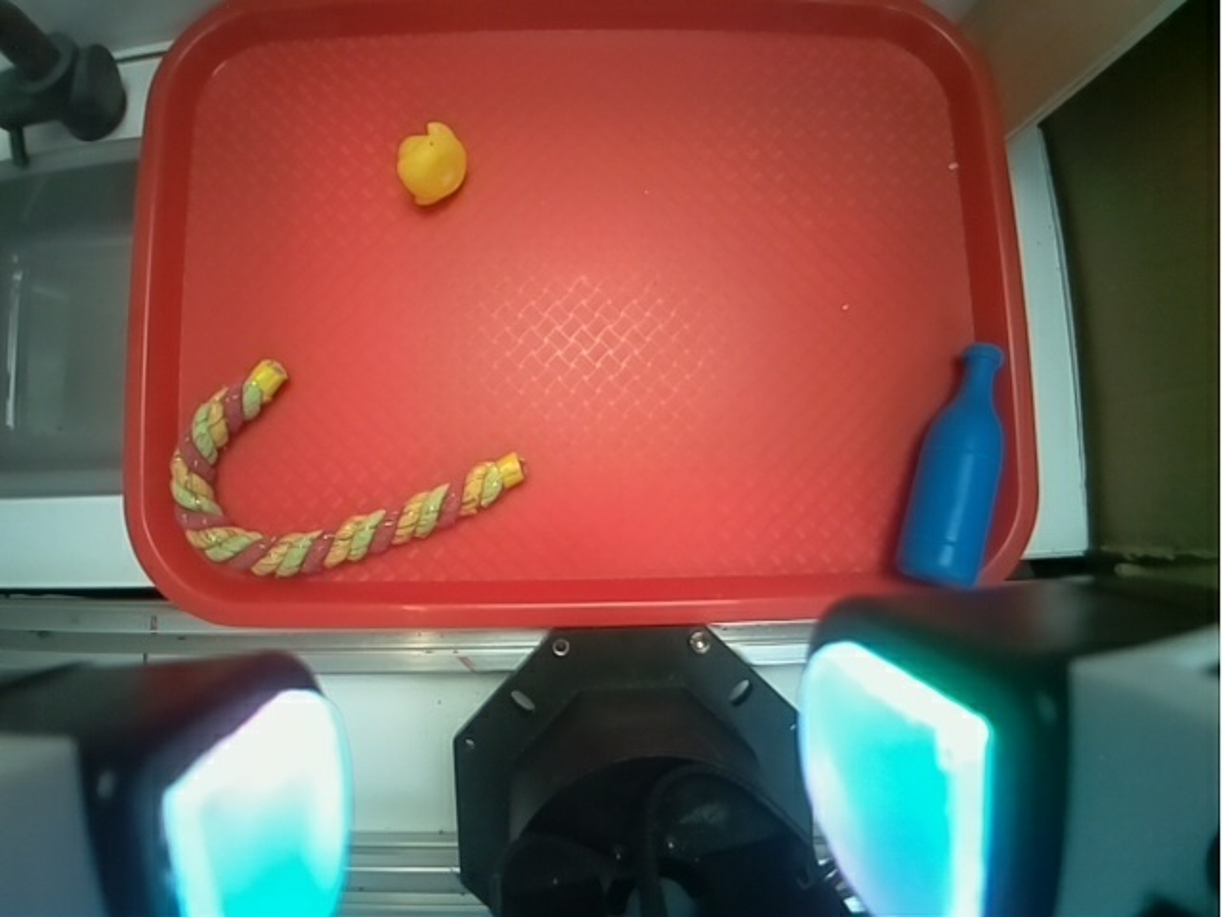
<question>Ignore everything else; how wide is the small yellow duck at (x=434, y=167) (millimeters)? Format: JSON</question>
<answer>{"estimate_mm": 32}</answer>
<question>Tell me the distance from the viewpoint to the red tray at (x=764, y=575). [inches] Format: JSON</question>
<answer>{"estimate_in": 11.3}</answer>
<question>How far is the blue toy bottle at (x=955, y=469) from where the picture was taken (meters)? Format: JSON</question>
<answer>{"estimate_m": 0.270}</answer>
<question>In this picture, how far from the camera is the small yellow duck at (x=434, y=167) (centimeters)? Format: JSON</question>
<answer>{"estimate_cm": 27.5}</answer>
